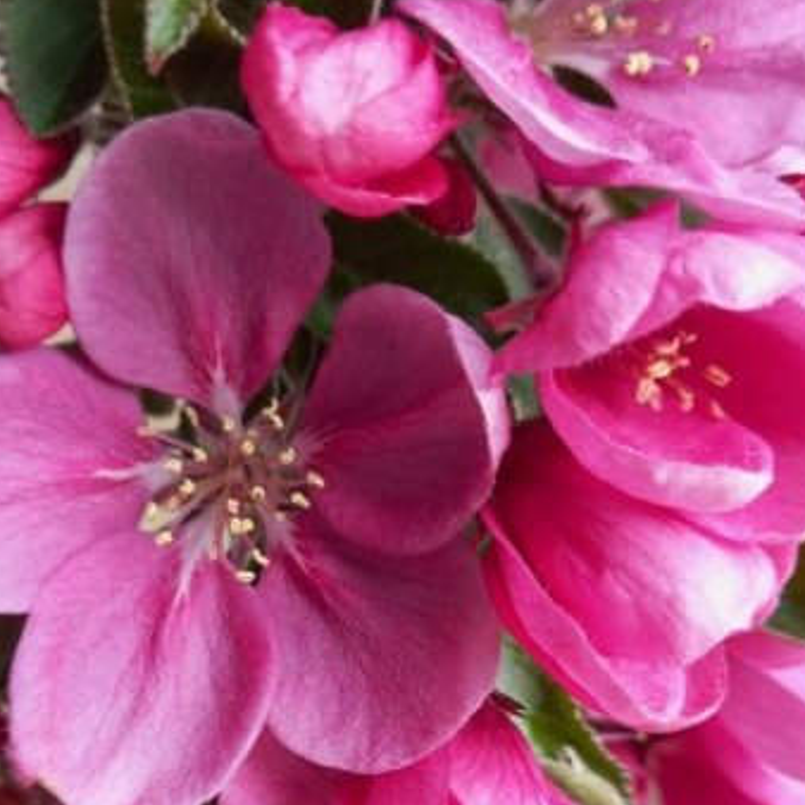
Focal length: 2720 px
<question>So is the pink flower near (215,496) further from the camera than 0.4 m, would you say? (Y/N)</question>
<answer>N</answer>
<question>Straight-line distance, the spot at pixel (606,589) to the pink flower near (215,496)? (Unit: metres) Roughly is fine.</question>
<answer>0.03</answer>
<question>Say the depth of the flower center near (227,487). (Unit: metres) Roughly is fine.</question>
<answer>0.19</answer>
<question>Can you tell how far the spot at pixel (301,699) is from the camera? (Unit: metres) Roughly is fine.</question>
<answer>0.18</answer>
